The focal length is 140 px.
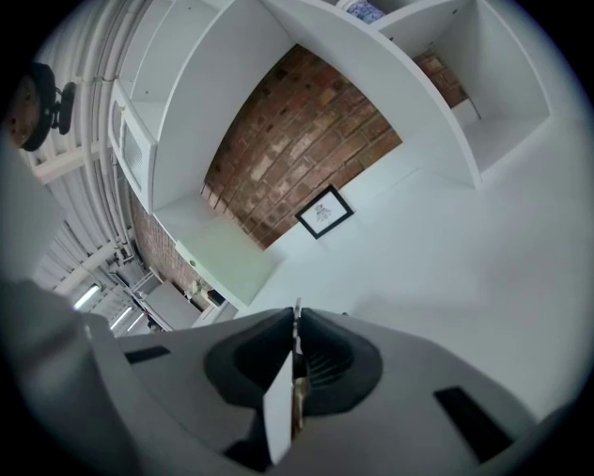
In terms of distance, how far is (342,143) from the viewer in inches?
15.29

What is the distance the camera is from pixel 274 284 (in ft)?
1.417

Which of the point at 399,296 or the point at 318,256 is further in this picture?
the point at 318,256

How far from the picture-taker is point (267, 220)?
2.081ft

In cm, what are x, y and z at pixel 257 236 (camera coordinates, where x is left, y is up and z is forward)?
(20.3, 0.7, 70.6)

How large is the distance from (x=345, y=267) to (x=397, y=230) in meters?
0.109

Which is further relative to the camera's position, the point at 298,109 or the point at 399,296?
the point at 298,109

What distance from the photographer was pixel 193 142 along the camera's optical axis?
335 millimetres

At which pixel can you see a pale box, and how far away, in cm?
[227, 255], 48.8 cm

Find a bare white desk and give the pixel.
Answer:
[447,270]

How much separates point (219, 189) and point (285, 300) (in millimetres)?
611

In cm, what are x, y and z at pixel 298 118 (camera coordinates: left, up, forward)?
(-0.3, 39.5, 38.4)

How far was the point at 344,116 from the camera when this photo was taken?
0.342 m

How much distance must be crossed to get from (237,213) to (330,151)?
50.2 cm

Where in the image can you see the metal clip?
(298, 313)

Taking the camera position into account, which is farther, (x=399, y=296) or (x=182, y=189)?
(x=182, y=189)

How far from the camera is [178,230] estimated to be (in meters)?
0.449

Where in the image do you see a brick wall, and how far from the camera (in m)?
(298, 136), 0.417 m

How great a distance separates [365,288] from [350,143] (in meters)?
0.429

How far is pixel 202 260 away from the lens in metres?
0.411

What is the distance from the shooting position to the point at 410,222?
0.623ft
